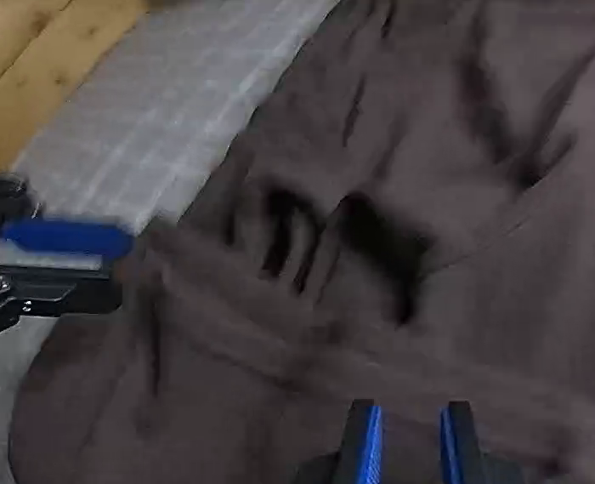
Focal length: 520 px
What's the depth to the spot at (123, 399)?
21.7 centimeters
Can you estimate how far the spot at (427, 15) is from the spot at (317, 231)?
16.5 centimeters
The spot at (163, 310) from the spot at (448, 331), distance?
13.2 centimeters
